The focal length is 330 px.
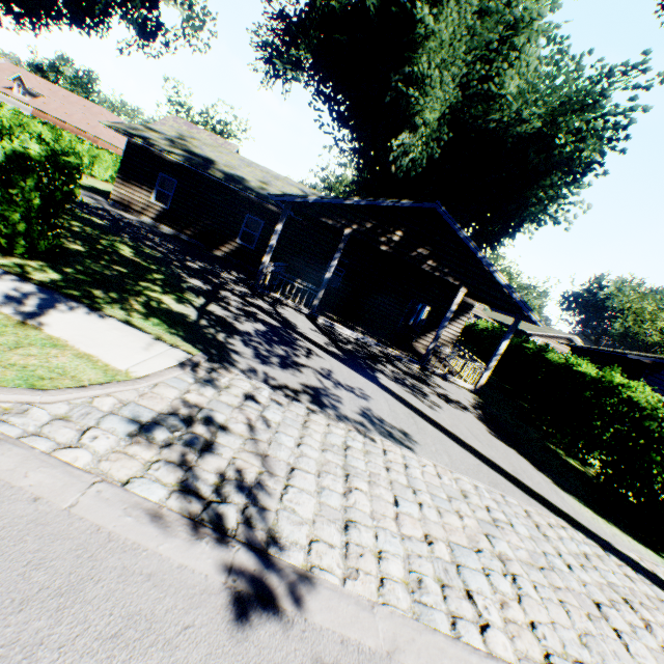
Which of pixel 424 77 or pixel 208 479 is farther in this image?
pixel 424 77

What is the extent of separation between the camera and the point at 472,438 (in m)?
8.35

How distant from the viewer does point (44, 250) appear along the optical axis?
6637 millimetres

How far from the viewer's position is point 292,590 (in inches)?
107

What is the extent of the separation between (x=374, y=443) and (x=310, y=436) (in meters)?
1.34

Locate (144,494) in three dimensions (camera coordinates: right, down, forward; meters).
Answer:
(-1.66, 1.44, 2.95)

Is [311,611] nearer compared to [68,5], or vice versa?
[311,611]

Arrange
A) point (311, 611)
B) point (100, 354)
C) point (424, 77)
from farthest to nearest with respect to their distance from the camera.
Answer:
point (424, 77) → point (100, 354) → point (311, 611)

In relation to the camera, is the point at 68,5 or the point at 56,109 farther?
the point at 56,109

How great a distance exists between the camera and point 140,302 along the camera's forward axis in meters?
7.08

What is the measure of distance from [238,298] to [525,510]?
31.0 ft

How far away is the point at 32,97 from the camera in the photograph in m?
47.2

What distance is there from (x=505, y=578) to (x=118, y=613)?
4015 mm

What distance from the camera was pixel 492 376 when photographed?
846 inches

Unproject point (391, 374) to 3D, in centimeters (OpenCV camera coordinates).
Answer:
(193, 136, 1074)

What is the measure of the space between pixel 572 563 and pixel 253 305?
32.1 ft

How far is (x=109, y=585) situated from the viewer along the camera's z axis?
7.29ft

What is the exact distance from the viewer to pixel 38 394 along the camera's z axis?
3.37 metres

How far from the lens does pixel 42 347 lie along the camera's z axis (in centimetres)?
409

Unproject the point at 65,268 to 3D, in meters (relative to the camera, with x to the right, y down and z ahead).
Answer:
(-5.64, -1.35, 7.03)

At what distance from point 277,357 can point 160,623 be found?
5.62m

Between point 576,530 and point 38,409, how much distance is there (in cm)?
839

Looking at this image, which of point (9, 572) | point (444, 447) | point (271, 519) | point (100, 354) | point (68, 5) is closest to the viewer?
point (9, 572)
